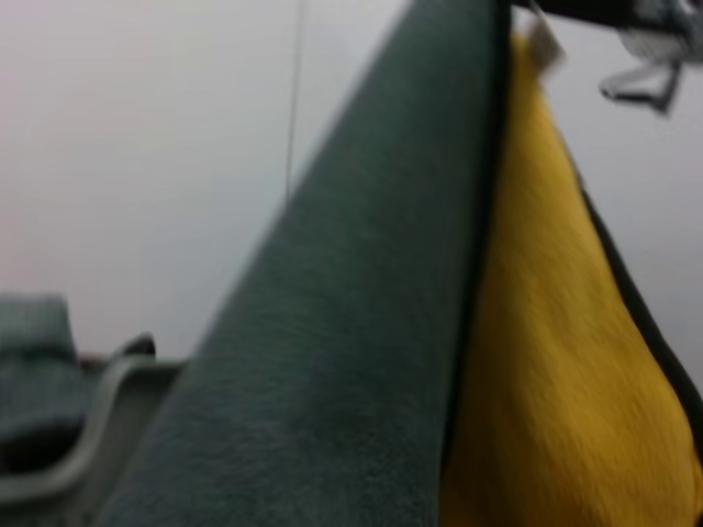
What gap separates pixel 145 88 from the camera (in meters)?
0.511

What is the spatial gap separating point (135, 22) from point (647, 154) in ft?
2.029

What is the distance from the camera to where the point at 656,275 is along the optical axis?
812 millimetres

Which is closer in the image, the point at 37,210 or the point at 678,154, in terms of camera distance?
the point at 37,210

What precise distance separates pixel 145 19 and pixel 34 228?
0.605 feet

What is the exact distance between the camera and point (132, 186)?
0.499m

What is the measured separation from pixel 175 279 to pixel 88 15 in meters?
0.199

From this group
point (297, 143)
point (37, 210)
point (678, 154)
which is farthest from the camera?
point (678, 154)

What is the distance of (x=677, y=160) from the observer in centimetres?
80.8

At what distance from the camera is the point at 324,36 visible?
66.9 cm

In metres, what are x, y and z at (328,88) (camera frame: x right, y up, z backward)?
(-0.015, 0.179, -0.670)

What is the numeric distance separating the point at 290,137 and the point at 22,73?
24.6 cm

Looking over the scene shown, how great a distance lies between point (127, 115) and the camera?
498 millimetres

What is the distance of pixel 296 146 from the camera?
0.631 meters

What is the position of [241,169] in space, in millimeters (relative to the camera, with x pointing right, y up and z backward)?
(-89, 84, -579)

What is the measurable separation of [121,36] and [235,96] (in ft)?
0.361

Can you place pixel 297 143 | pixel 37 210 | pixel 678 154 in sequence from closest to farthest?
pixel 37 210 → pixel 297 143 → pixel 678 154

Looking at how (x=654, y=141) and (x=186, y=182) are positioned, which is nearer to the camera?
(x=186, y=182)

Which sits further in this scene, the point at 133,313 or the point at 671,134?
the point at 671,134

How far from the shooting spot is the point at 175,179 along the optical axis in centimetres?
52.8

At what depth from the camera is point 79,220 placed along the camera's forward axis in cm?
46.7

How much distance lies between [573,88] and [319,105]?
0.399 meters

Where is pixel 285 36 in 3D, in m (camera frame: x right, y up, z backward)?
(-0.055, 0.214, -0.626)
